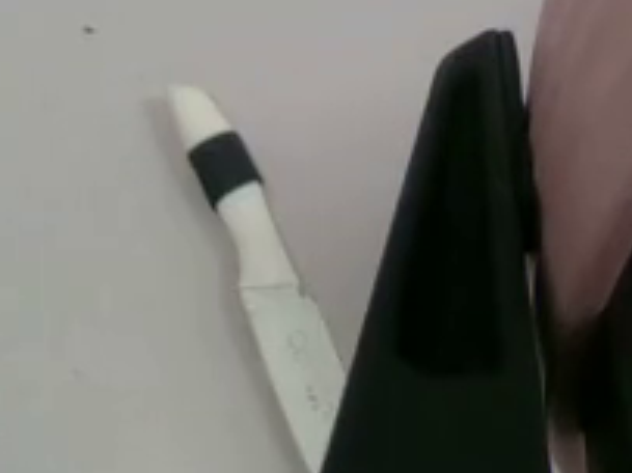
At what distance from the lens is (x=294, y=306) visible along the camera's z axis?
1.219ft

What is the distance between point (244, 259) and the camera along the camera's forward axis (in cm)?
37.8

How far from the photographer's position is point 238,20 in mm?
430

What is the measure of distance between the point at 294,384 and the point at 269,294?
0.03 metres

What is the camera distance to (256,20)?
0.43 metres

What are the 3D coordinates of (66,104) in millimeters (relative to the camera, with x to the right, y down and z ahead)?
(-94, -52, 406)

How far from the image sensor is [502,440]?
71 mm

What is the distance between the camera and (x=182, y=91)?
0.40 m

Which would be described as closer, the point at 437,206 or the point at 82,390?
the point at 437,206

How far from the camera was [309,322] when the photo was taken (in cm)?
37.1

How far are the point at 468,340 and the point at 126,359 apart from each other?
0.31 metres

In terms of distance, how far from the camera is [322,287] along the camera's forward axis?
0.39 metres

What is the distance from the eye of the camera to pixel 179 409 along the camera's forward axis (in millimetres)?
370

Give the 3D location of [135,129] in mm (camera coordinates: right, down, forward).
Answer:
(-69, -42, 406)

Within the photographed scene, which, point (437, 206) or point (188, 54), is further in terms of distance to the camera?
point (188, 54)

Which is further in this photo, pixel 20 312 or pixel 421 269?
pixel 20 312

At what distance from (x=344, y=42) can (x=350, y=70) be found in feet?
0.05

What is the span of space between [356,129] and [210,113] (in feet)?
0.20

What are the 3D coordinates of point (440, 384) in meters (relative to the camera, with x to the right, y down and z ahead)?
(0.009, 0.011, 0.075)

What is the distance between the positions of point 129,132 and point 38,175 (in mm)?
37
